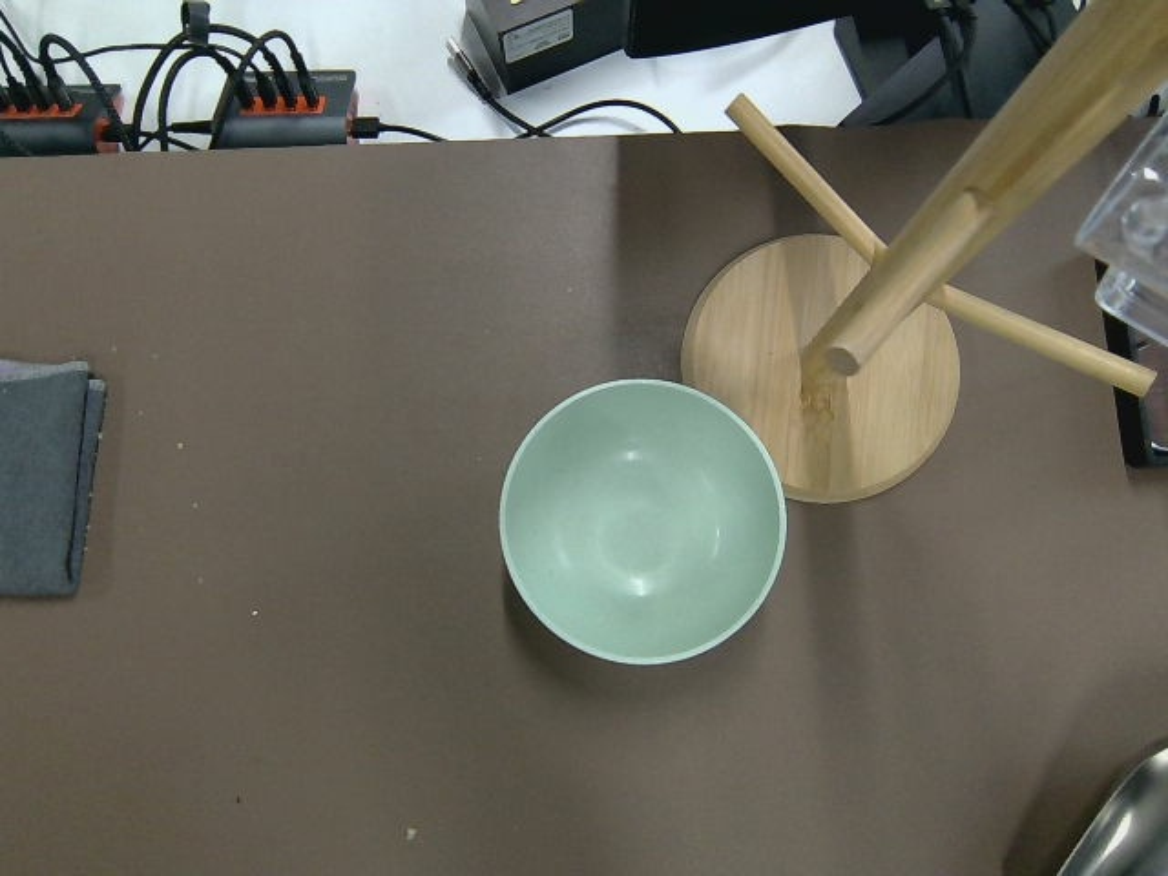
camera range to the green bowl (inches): 17.5
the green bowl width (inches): 5.3
